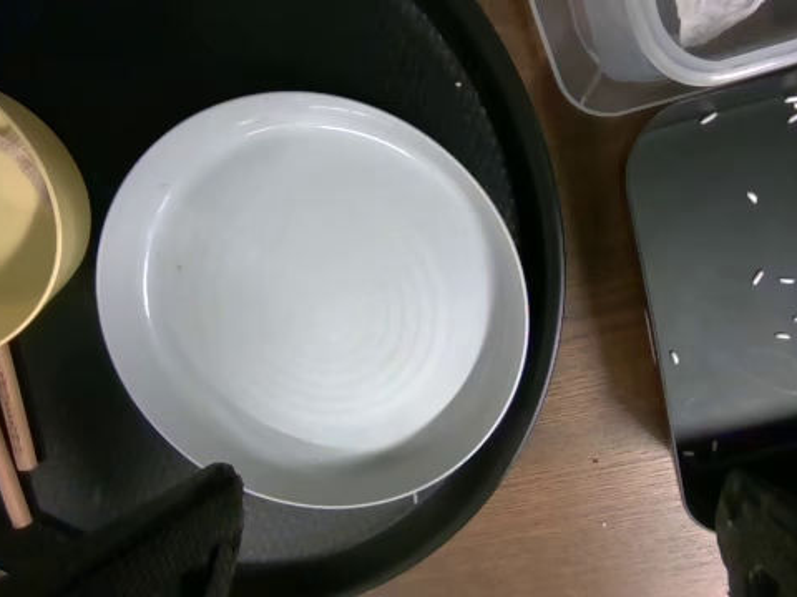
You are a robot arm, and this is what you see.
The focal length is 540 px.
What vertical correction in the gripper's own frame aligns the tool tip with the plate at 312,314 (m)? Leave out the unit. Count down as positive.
0.040
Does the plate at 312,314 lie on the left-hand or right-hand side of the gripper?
left
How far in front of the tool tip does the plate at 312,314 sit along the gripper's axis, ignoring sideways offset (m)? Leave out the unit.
0.152
